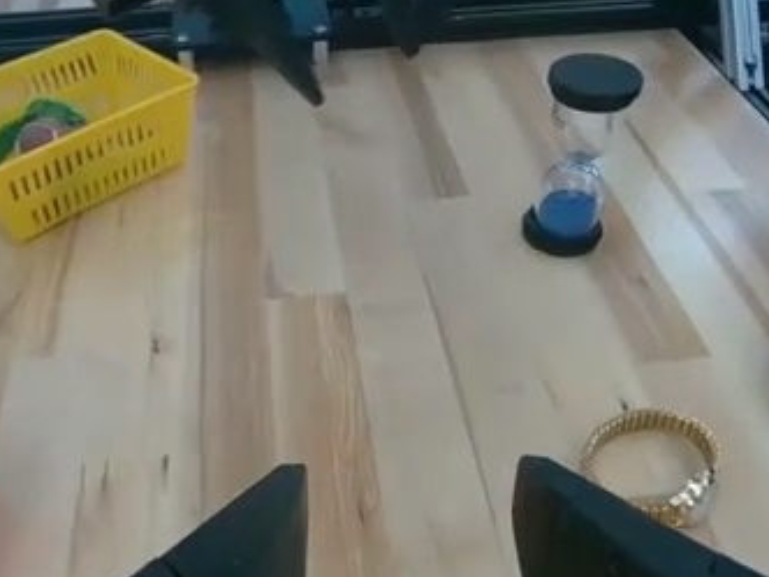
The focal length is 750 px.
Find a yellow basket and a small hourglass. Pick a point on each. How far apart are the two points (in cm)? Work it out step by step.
Yellow basket: at (96, 72), depth ≈ 52.4 cm
Small hourglass: at (594, 82), depth ≈ 37.1 cm
Gap across the image ≈ 30.6 cm
Depth gap = 52.4 − 37.1 = 15.3 cm
Total distance = √(gap across the image² + depth gap²) = √(30.6² + 15.3²) = 34.2 cm
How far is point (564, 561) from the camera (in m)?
0.09
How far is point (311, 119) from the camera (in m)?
0.54
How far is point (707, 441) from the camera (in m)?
0.33
